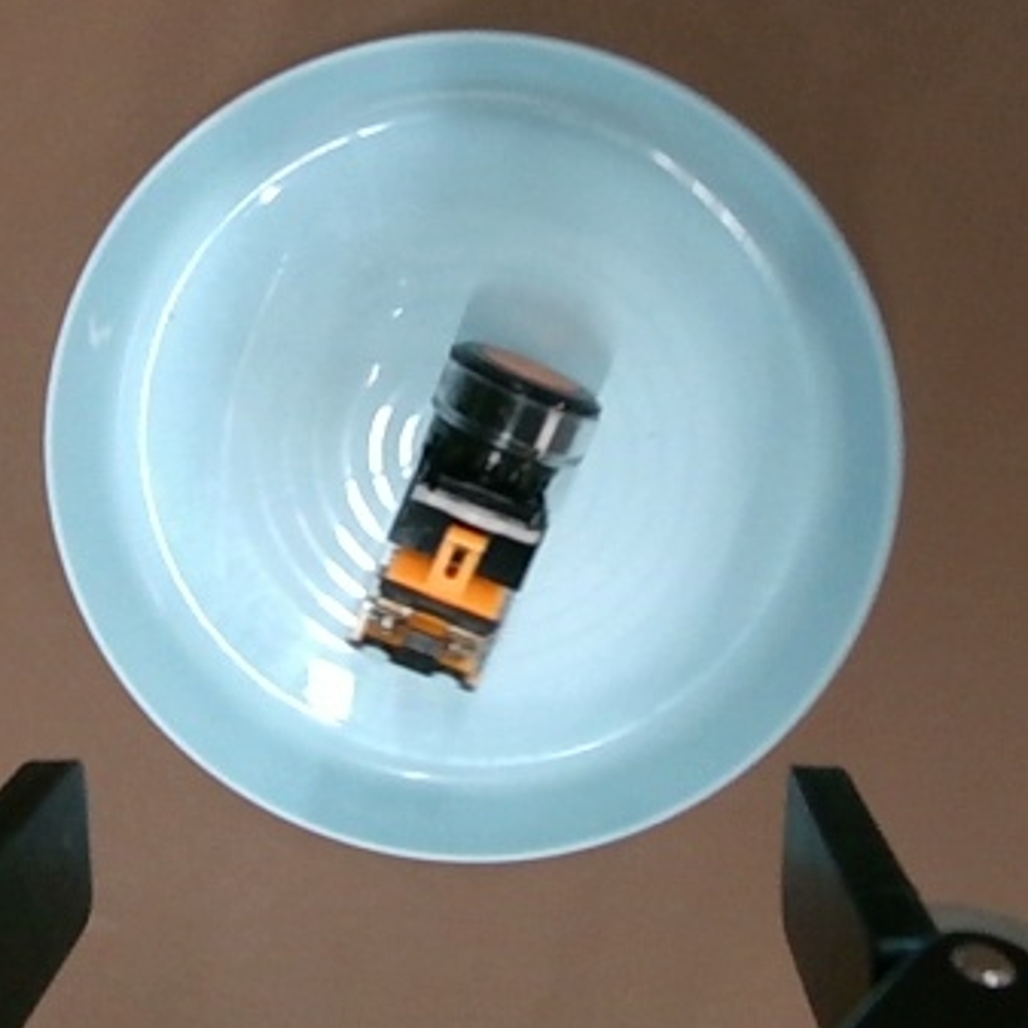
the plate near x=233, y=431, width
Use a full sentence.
The physical width of the plate near x=233, y=431 comes out to 18.5 cm.
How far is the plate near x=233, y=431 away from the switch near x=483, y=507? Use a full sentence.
A straight line from the plate near x=233, y=431 to the switch near x=483, y=507 would be 6.6 cm long.
